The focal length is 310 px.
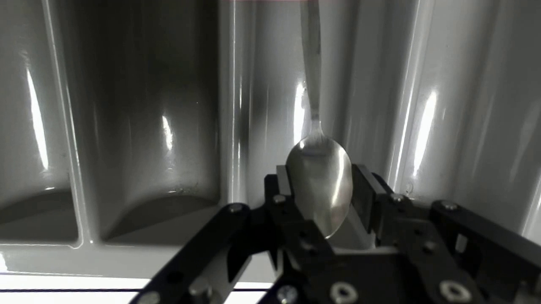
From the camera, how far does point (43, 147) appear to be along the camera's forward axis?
1.010 feet

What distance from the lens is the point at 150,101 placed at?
299mm

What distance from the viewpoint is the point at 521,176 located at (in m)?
0.257

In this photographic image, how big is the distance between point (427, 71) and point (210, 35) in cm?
20.7

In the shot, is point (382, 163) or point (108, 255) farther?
point (382, 163)

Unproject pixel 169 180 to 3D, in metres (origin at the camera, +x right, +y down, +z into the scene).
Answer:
(-0.106, 0.029, 0.325)

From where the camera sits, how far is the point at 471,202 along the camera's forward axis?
304 millimetres

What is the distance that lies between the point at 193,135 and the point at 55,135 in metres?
0.135

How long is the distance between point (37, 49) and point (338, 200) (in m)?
0.298

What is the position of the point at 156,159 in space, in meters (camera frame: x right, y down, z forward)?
(-0.116, 0.006, 0.315)

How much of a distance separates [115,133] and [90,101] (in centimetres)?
4.2

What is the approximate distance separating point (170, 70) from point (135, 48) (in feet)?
0.117

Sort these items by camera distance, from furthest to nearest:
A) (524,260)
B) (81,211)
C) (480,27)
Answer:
(480,27) > (81,211) > (524,260)

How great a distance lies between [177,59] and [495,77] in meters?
0.292

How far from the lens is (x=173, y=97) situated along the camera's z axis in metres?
0.301

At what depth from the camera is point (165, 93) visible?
11.78 inches

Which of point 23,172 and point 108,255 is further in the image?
point 23,172

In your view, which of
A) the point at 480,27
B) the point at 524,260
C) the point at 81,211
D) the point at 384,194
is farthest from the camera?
the point at 480,27

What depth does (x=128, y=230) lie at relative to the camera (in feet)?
0.918

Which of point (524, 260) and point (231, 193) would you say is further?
point (231, 193)

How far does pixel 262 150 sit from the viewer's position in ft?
1.024

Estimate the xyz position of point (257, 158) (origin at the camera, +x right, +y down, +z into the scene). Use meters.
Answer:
(-0.013, 0.005, 0.313)

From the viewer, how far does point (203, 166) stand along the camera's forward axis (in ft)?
1.057
